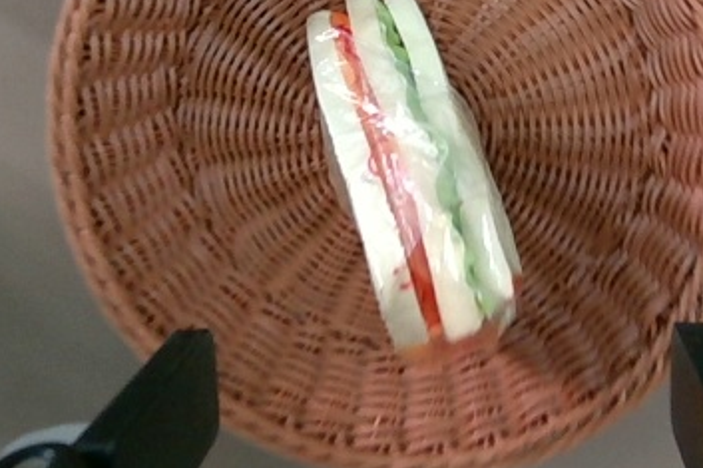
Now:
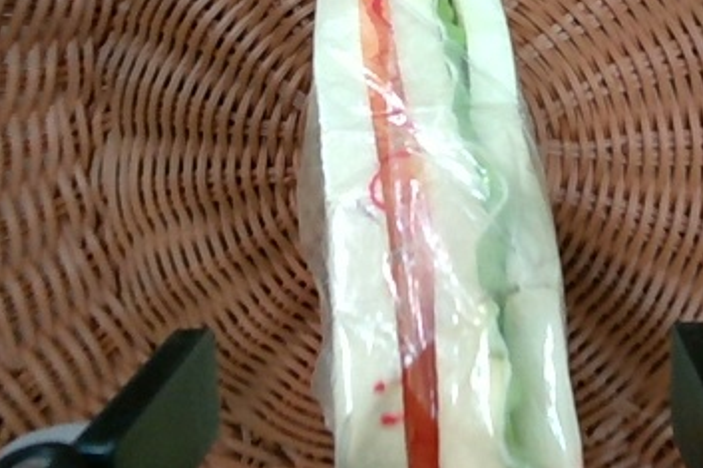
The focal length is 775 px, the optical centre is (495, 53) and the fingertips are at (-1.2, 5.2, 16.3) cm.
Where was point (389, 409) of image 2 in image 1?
[403, 280]
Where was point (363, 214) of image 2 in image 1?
[366, 181]
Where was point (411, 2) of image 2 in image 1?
[368, 39]
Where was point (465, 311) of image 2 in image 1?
[433, 220]
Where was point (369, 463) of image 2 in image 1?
[398, 308]
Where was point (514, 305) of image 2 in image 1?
[463, 211]
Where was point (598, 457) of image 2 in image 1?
[576, 293]
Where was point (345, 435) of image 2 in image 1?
[382, 297]
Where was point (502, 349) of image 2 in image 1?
[458, 236]
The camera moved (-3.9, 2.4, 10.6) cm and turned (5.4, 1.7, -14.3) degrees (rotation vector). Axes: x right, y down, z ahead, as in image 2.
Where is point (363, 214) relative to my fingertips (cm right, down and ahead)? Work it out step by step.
Same point in image 1: (366, 181)
Lens distortion: small
Corrected for the turn = (366, 181) rotated by (-5.4, -1.7, 14.3) degrees = (302, 218)
Shift in x = 302 − 363 = -61 px
Pixels from centre = 302 − 495 = -193 px
Depth = (focal length × move right − pixels from centre × move ahead) / shift = (775 × (-3.9) − (-193) × 10.6) / (-61) = (-3022.5 − (-2045.8)) / (-61) = -976.7 / (-61) = 16.0 cm
Right of the camera = (x − centre x) × depth / focal length = (363 − 495) × 16.0 / 775 = -2.7 cm
Down from the camera = (y − centre y) × depth / focal length = (214 − 53) × 16.0 / 775 = 3.3 cm
Offset = (right, down, depth) − fingertips = (-2.7, 3.3, 16.0) − (-1.2, 5.2, 16.3) = (-1.5, -1.9, -0.3) cm
Between the fingers? no
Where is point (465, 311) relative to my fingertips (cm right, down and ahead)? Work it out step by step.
Same point in image 1: (433, 220)
Lens distortion: small
Corrected for the turn = (433, 220) rotated by (-5.4, -1.7, 14.3) degrees = (359, 274)
Shift in x = 359 − 465 = -106 px
Pixels from centre = 359 − 495 = -136 px
Depth = (focal length × move right − pixels from centre × move ahead) / shift = (775 × (-3.9) − (-136) × 10.6) / (-106) = (-3022.5 − (-1441.6)) / (-106) = -1580.9 / (-106) = 14.9 cm
Right of the camera = (x − centre x) × depth / focal length = (465 − 495) × 14.9 / 775 = -0.6 cm
Down from the camera = (y − centre y) × depth / focal length = (311 − 53) × 14.9 / 775 = 5.0 cm
Offset = (right, down, depth) − fingertips = (-0.6, 5.0, 14.9) − (-1.2, 5.2, 16.3) = (0.6, -0.2, -1.4) cm
Between the fingers? yes
